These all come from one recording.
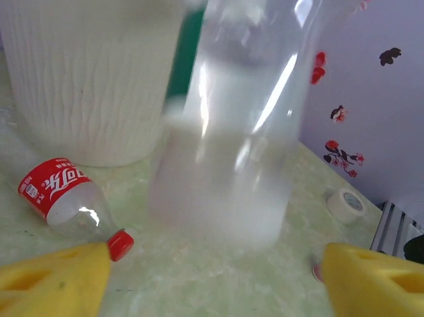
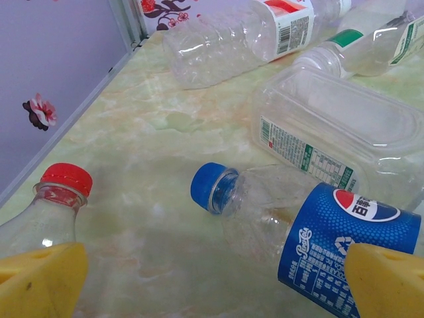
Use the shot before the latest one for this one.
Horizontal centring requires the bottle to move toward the right.
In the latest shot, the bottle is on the right.
